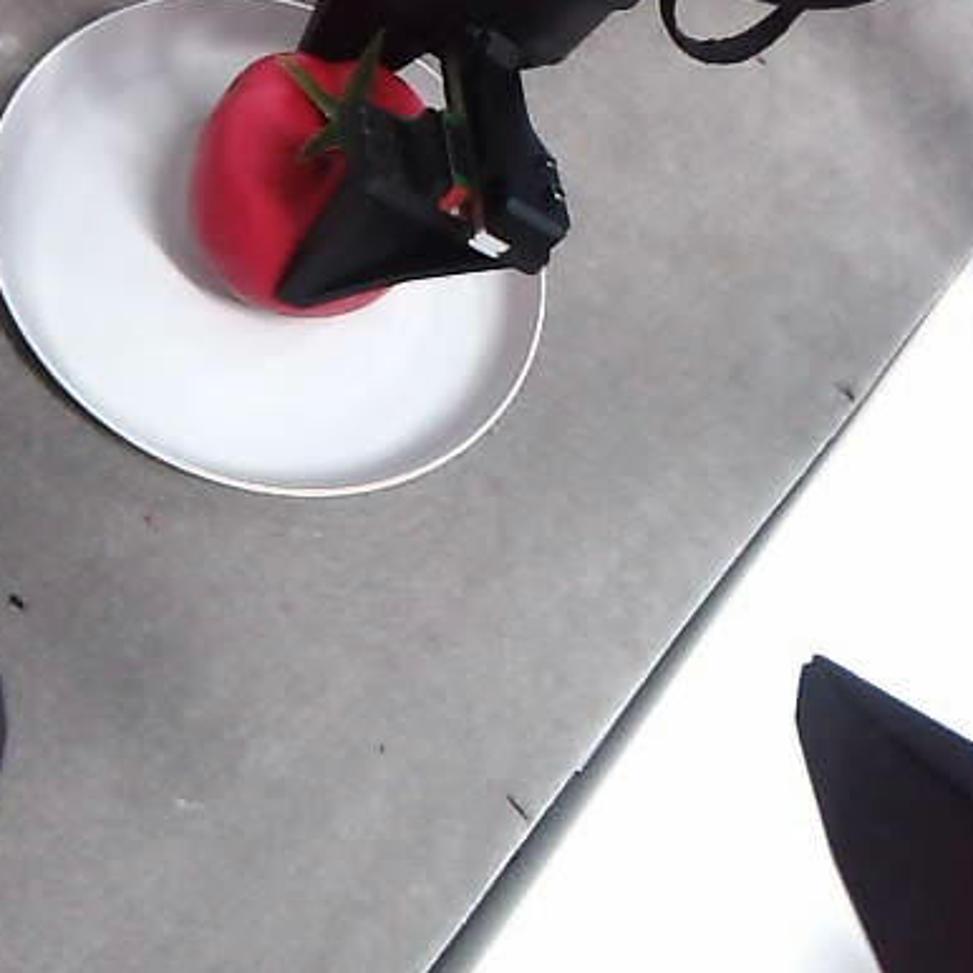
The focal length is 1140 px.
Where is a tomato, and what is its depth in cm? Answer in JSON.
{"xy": [260, 195], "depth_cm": 32.8}
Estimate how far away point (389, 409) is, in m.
0.380
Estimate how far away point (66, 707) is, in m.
0.314
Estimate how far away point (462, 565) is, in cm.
37.2
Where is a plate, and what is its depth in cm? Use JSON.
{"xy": [260, 402], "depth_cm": 36.5}
